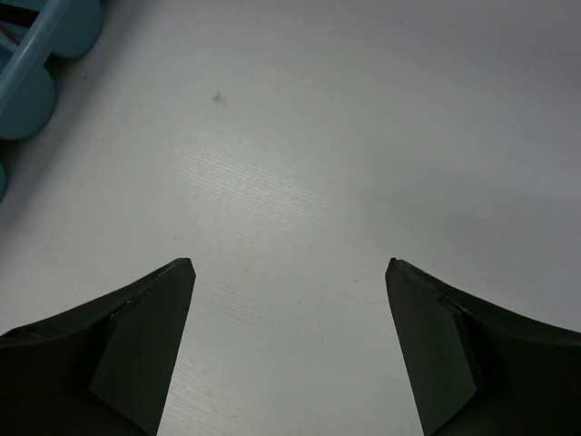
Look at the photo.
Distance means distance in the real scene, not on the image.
Operator: What's the distance between the point at (205, 366) and the point at (451, 374)?
Robot: Close to 33.0 cm.
Operator: Tell me how far into the scene the point at (24, 50) sits, measured from the camera.
Robot: It's about 37.3 cm away.
Operator: What's the range from the camera to the point at (558, 194)?
Robot: 36.5 cm or so.
Operator: Measure the straight-line distance from the point at (514, 297) to the point at (24, 50).
Robot: 56.2 cm
Operator: Which is further off, the point at (514, 297) or the point at (451, 374)?
Robot: That would be the point at (514, 297).
Operator: What's the depth to the point at (403, 314)?
Robot: About 12.8 cm.
